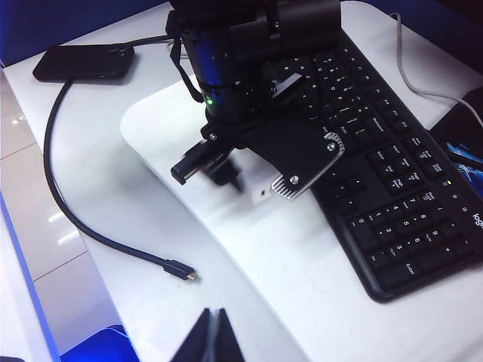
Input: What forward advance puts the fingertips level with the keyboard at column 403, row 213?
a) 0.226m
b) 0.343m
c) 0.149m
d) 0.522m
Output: a)
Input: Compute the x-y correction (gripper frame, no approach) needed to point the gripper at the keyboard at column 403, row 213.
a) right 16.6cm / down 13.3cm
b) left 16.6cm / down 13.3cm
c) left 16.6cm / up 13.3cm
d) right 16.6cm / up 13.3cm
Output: a)
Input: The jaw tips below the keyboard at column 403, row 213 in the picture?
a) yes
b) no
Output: a)
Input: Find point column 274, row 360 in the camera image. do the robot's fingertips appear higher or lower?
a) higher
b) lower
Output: a)
